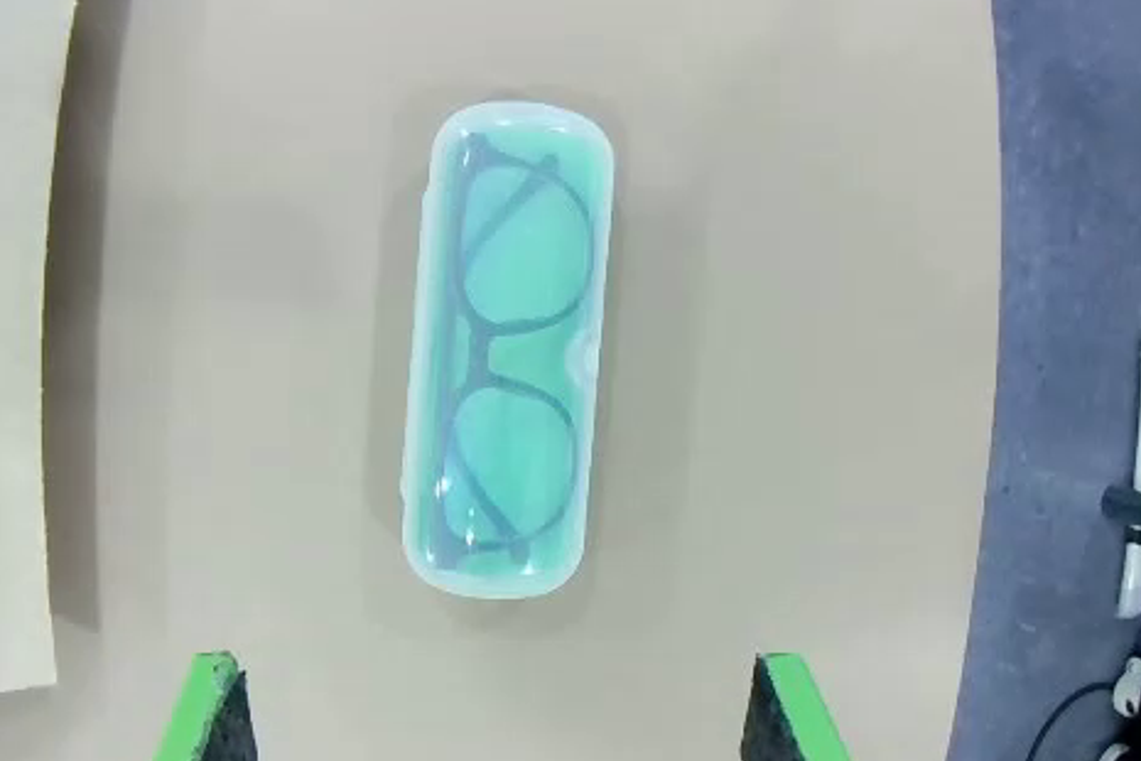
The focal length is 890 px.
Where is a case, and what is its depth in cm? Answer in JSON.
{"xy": [511, 349], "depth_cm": 28.0}
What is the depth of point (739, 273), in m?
0.308
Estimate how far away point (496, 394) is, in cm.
28.1
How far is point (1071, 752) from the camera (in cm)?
125.7
